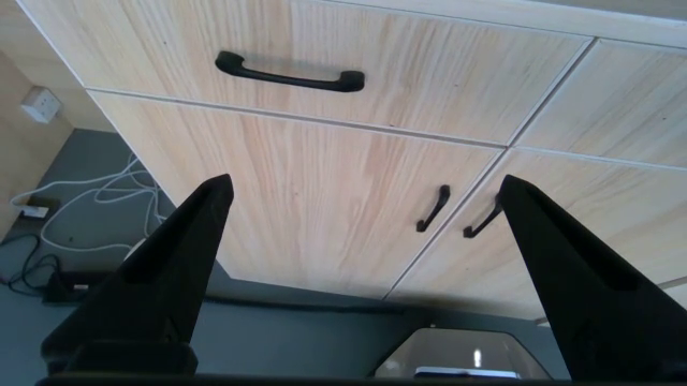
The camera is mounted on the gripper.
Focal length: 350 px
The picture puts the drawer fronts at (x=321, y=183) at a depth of 48cm.
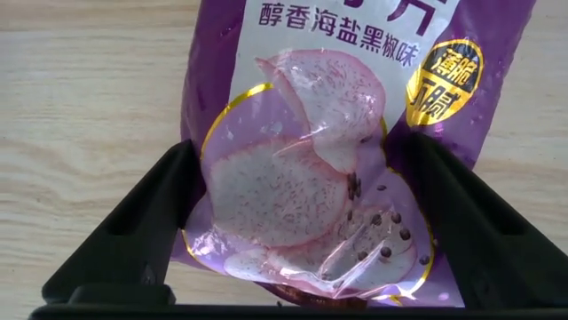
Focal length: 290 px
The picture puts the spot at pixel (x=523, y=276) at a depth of 7cm.
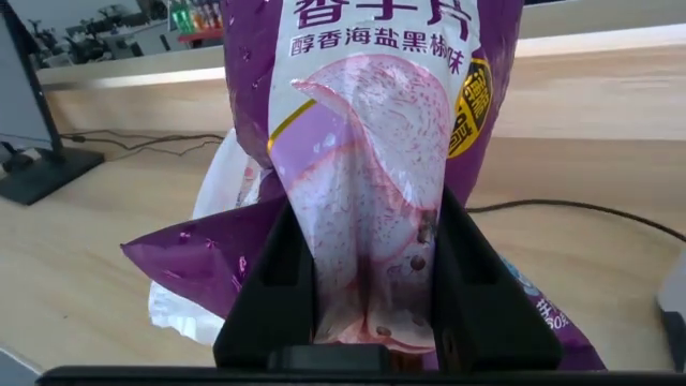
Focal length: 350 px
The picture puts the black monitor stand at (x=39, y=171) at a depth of 76cm.
